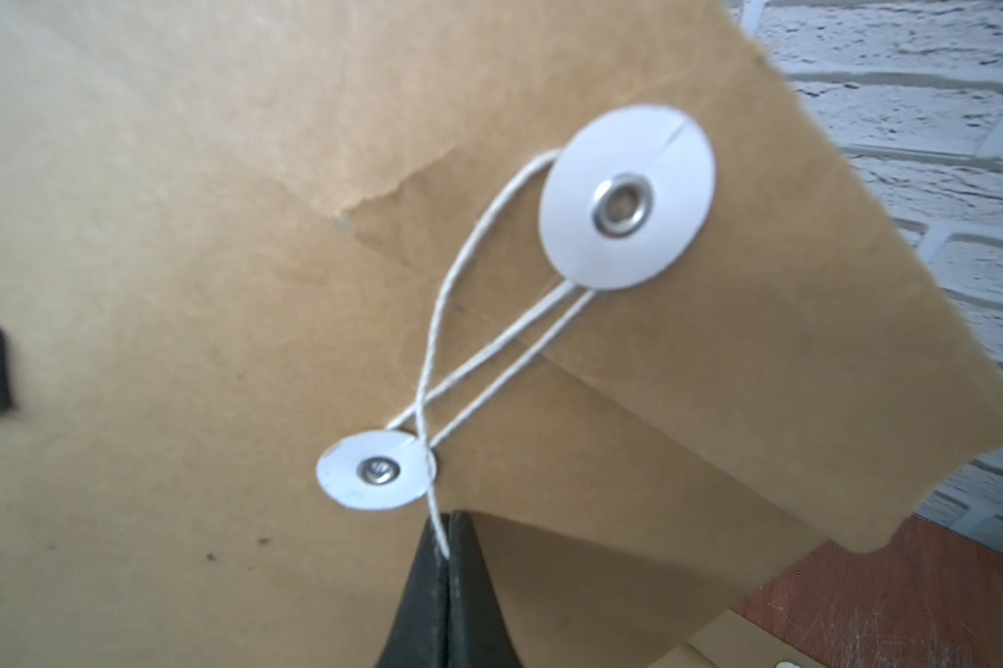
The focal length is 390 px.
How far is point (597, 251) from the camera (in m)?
0.060
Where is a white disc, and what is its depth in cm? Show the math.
Position in the image: (638, 157)
Endpoints: (570, 140), (682, 252)
Size in pixels = √((682 − 570)² + (252 − 140)²) = 158 px
True size ≈ 2.4 cm
Depth = focal length × true size / size in pixels = 390 × 2.4 / 158 = 5.9 cm
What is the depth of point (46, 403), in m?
0.077
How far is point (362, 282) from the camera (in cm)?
6.5
